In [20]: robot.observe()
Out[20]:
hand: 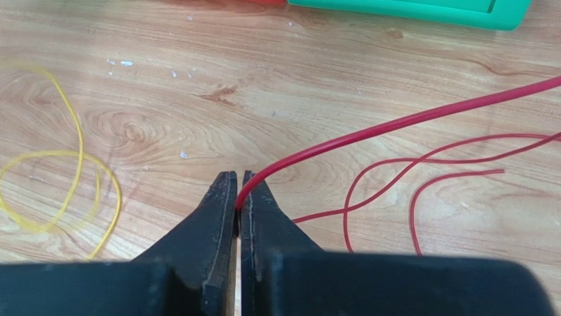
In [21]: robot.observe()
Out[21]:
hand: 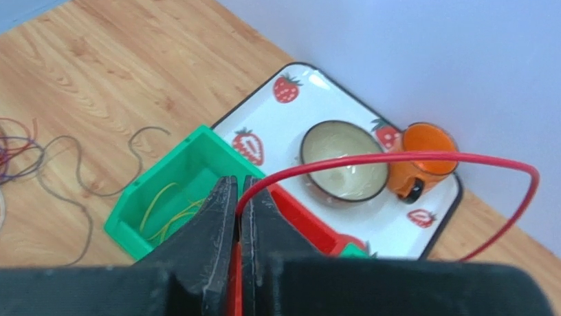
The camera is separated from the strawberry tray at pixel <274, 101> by 738 mm.
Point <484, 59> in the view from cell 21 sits 598 mm from the camera.
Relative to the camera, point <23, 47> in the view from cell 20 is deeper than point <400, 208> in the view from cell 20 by 61 mm.
